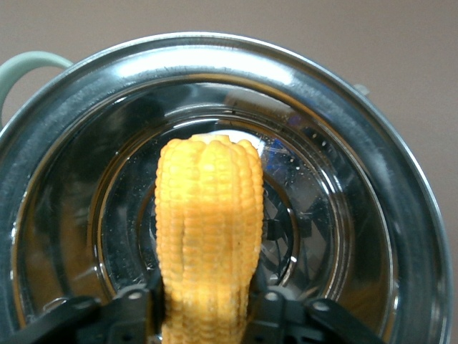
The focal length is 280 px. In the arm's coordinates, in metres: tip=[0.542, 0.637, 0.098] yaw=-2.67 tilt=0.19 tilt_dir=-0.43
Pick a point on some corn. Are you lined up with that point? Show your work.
Corn: pixel (209, 191)
Going straight down, the gripper lands at: (212, 274)
Gap right in the picture ~ 0.008 m
Gap up in the picture ~ 0.050 m
Picture right, in the arm's axes = (cos(yaw), sin(yaw)) = (cos(-2.67), sin(-2.67)) = (-0.891, -0.454)
Picture up, in the arm's axes = (-sin(yaw), cos(yaw)) = (0.454, -0.891)
Move = gap right * picture right + gap up * picture up = 0.008 * (-0.891, -0.454) + 0.050 * (0.454, -0.891) = (0.016, -0.048) m
Goal = tip + move = (0.542, 0.637) + (0.016, -0.048) = (0.558, 0.589) m
Distance to move = sqrt(0.016**2 + (-0.048)**2) = 0.051 m
Lined up (within 0.02 m)? 0.051 >= 0.02, so no
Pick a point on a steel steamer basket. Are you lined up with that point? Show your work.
Steel steamer basket: pixel (358, 238)
Going straight down, the gripper lands at: (212, 274)
Gap right in the picture ~ 0.090 m
Gap up in the picture ~ 0.018 m
Picture right, in the arm's axes = (cos(yaw), sin(yaw)) = (cos(-2.67), sin(-2.67)) = (-0.891, -0.454)
Picture up, in the arm's axes = (-sin(yaw), cos(yaw)) = (0.454, -0.891)
Move = gap right * picture right + gap up * picture up = 0.090 * (-0.891, -0.454) + 0.018 * (0.454, -0.891) = (-0.072, -0.057) m
Goal = tip + move = (0.542, 0.637) + (-0.072, -0.057) = (0.470, 0.580) m
Distance to move = sqrt((-0.072)**2 + (-0.057)**2) = 0.092 m
Lined up (within 0.02 m)? 0.092 >= 0.02, so no
